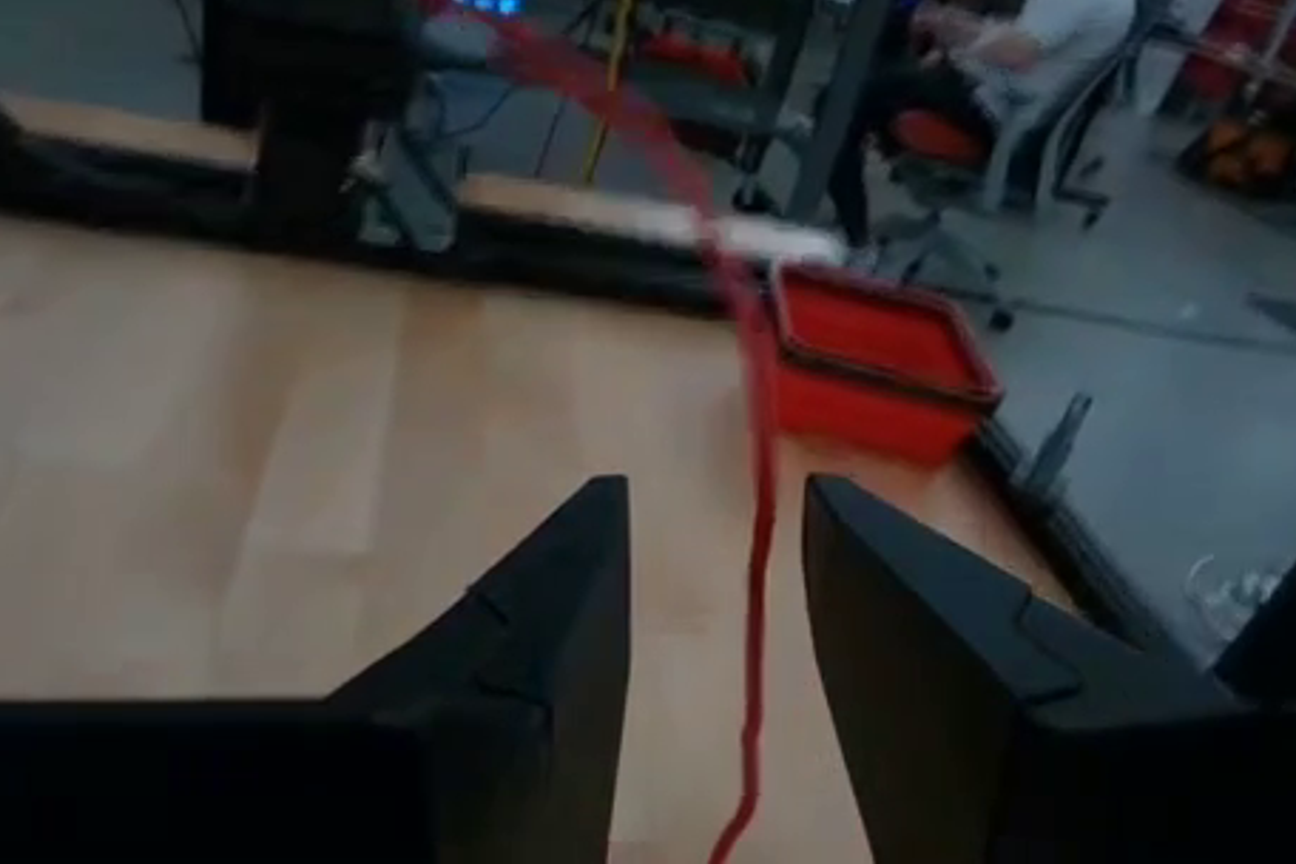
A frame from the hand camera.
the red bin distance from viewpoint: 44 centimetres
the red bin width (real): 11 centimetres
